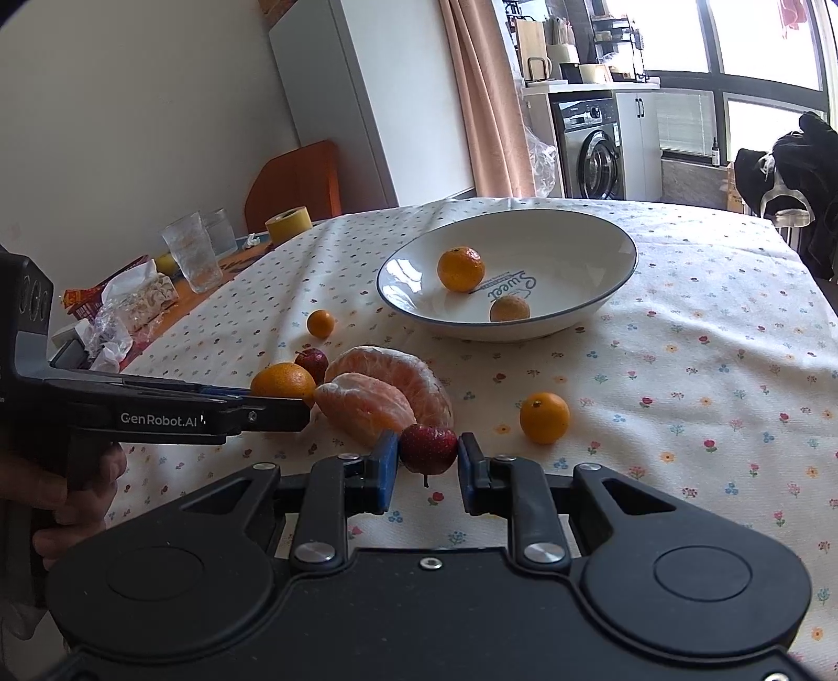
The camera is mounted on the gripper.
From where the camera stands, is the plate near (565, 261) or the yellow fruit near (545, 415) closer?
The yellow fruit, I think.
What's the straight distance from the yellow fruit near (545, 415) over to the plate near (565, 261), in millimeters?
I'd say 189 mm.
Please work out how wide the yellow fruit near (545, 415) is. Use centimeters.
Roughly 2.5 cm.
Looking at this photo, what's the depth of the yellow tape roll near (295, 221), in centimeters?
Maybe 62.6 cm.
